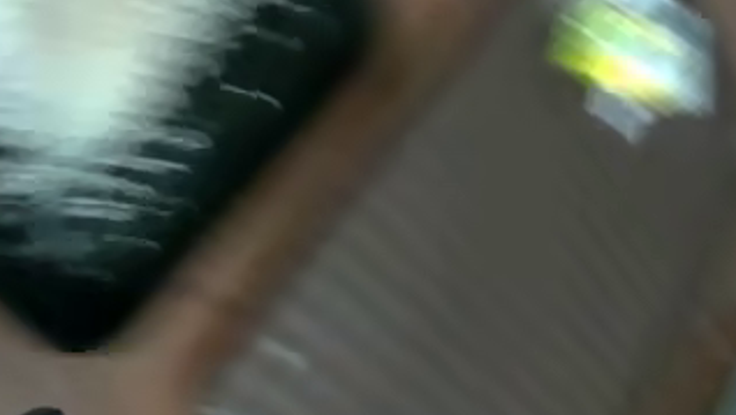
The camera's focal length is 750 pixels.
Need the farther of the spot at pixel column 207, row 42 and the spot at pixel column 732, row 17 from the camera.
spot at pixel column 732, row 17
I want to know how far the spot at pixel column 621, row 61 is from the camera. (Unit: cm) Just the number.
46.4
The spot at pixel column 371, row 54 or the spot at pixel column 156, row 195, farther from camera?
spot at pixel column 371, row 54
What depth does the camera see the spot at pixel column 211, row 135 at? (Unit: cm) Just the number.
32.4
What distance separates the spot at pixel column 200, row 341 from the camera? (Unit: cm) Just the number.
33.8
